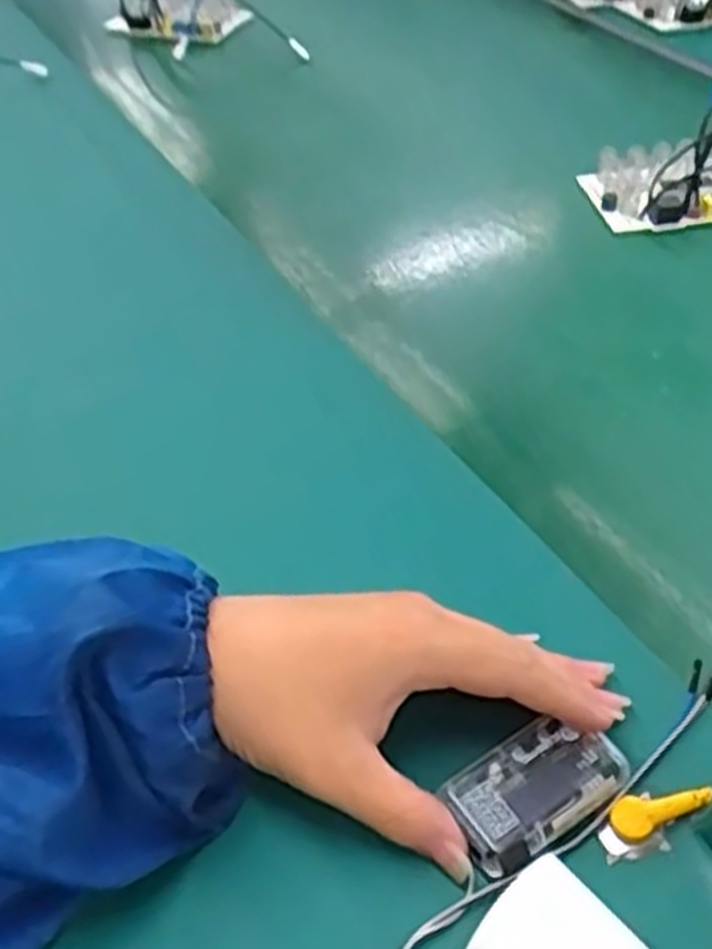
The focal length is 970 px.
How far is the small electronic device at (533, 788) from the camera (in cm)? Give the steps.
Edges: (472, 860), (624, 754)
True size: about 6.8 cm
Size in pixels = sqrt((624 - 472)^2 + (860 - 754)^2) = 185 px
Distance = focal length * true size / size in pixels = 970 * 6.8 / 185 = 35.7 cm
